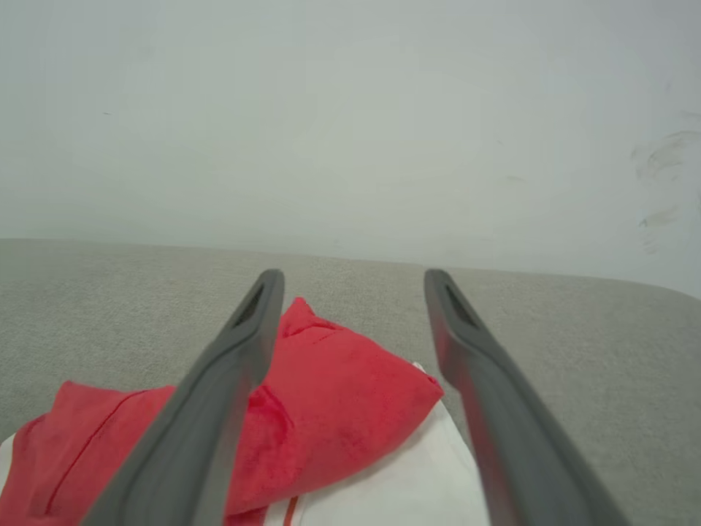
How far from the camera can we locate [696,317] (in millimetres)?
344

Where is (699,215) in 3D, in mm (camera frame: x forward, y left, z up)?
(487, -499, 68)

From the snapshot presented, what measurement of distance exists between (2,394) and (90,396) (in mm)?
142

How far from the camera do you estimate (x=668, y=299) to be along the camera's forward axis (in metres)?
0.38

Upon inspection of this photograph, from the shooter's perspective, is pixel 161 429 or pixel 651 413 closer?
pixel 161 429

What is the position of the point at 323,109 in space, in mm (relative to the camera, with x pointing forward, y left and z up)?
(520, 40, 226)

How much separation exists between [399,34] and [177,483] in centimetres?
53.3

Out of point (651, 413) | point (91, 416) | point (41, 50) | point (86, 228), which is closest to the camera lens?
point (91, 416)

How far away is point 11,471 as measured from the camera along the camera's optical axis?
18.5cm

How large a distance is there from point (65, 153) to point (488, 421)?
32.49 inches

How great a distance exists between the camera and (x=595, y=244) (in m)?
0.54

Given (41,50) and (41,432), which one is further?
(41,50)

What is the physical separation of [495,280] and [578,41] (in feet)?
1.05

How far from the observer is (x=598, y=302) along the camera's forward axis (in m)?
0.36

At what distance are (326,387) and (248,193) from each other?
1.552 feet

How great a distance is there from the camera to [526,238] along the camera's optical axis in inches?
21.71

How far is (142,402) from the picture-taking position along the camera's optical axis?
18.4 cm

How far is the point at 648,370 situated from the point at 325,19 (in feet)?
1.74

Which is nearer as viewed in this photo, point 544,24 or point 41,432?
point 41,432

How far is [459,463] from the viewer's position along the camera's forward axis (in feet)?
0.69

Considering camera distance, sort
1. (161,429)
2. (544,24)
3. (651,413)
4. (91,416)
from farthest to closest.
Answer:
1. (544,24)
2. (651,413)
3. (91,416)
4. (161,429)

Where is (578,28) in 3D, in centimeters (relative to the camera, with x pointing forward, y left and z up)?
(42.0, -28.0, 28.8)

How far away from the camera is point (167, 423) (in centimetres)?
6.3
